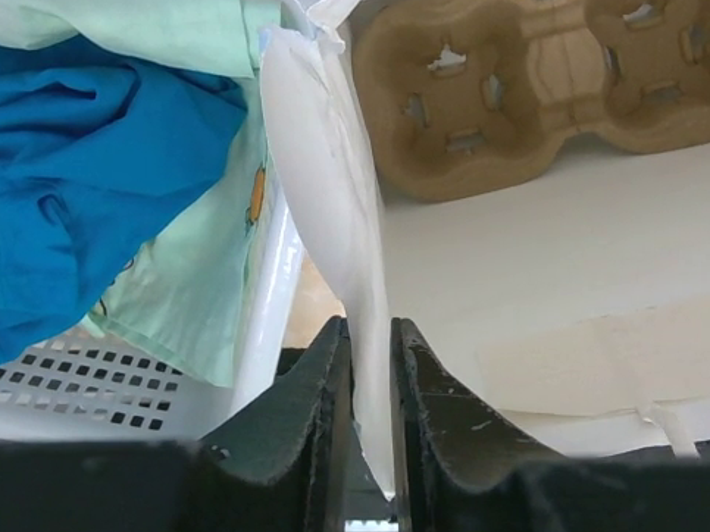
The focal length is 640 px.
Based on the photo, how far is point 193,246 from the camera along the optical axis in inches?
14.98

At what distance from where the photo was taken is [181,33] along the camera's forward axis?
253 millimetres

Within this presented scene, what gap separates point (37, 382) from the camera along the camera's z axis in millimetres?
371

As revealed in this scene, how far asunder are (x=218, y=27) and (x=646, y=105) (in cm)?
18.8

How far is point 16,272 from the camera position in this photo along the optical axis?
0.319m

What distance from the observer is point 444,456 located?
0.070 metres

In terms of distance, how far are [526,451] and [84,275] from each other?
31.7 cm

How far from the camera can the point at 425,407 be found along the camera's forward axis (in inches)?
3.56

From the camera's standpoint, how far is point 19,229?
0.996 feet

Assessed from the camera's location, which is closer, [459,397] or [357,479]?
[459,397]

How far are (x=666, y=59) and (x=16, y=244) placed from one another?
313 millimetres

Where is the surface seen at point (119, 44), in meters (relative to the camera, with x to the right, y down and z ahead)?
(-0.094, -0.089, 0.254)

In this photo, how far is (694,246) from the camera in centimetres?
20.5

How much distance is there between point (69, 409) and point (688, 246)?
0.319 meters

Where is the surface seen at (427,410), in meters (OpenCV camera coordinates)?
(0.010, 0.020, 0.090)

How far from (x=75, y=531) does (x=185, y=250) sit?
363 millimetres

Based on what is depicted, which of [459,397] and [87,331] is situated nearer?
[459,397]

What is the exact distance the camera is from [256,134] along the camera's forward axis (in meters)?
0.344

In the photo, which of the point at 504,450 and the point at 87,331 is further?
the point at 87,331

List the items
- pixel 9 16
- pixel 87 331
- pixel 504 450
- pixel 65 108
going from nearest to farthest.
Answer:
pixel 504 450 → pixel 9 16 → pixel 65 108 → pixel 87 331

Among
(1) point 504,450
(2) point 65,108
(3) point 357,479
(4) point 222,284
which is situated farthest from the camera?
(3) point 357,479

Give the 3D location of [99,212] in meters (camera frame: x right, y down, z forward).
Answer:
(-0.131, -0.028, 0.328)

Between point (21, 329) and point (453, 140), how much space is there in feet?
0.825
